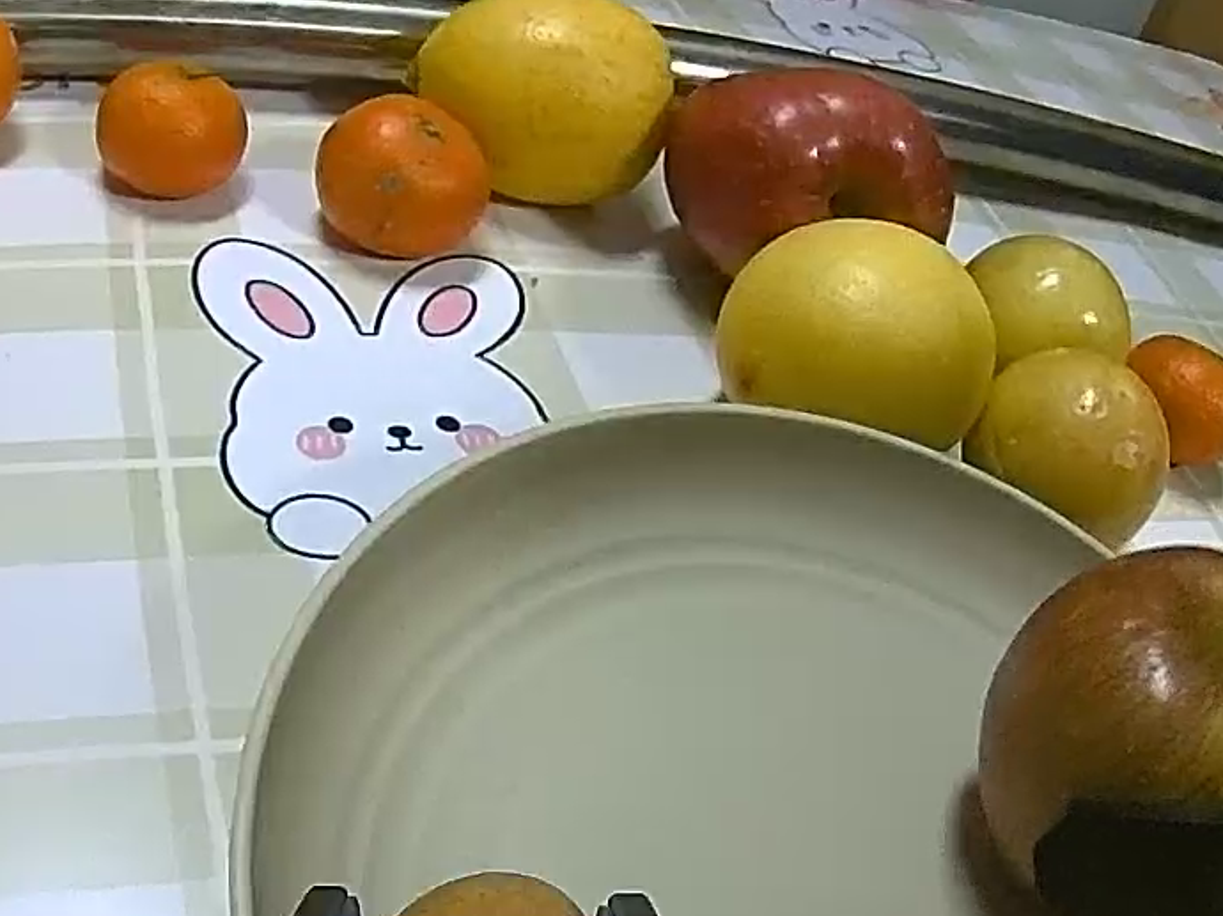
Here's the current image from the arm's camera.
The small orange seen at <399, 176> should sit in the middle of the final image. Trimming is not allowed, only adding canvas: which side, left or right? Return JSON. -> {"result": "left"}
If a robot correctly reported which side of the red apple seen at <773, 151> the small orange seen at <399, 176> is on, what did it report, left or right? Return JSON. -> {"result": "left"}
Turn the picture upside down. Is the lemon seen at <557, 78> now to the right or left of the red apple? Return JSON. -> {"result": "right"}
